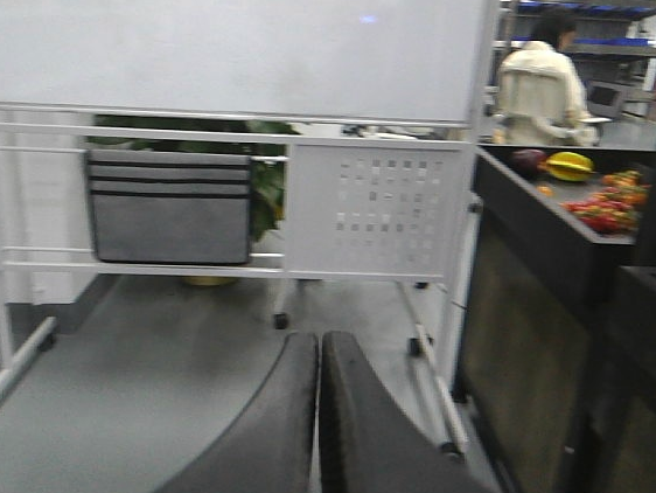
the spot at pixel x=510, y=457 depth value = 53.5 in
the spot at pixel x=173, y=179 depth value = 57.8 in
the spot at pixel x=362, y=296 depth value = 98.7 in
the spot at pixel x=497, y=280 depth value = 58.0 in
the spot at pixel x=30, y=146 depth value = 69.5 in
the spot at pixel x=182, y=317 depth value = 86.0 in
